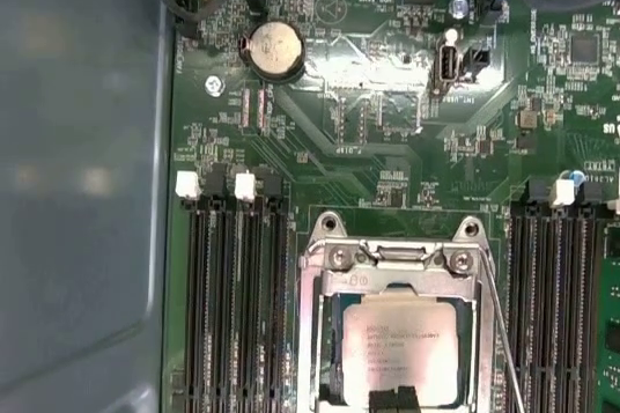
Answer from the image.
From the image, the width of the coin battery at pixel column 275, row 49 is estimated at 2 cm.
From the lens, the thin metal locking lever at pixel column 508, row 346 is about 18 cm away.
